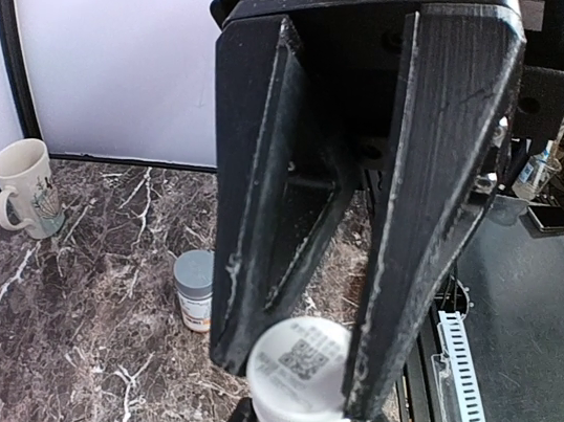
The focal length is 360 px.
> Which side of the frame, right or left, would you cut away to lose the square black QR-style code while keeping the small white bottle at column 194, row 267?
right
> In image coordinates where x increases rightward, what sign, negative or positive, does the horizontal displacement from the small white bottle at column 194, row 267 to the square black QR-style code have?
positive
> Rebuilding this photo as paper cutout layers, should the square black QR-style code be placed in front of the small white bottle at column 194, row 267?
yes
